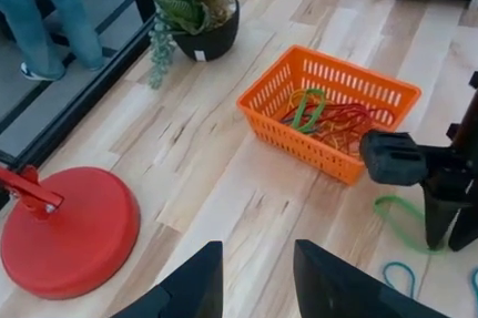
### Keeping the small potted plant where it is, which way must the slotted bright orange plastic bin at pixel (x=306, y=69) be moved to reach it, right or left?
Left.

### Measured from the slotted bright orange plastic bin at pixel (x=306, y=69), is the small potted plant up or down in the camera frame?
Up.

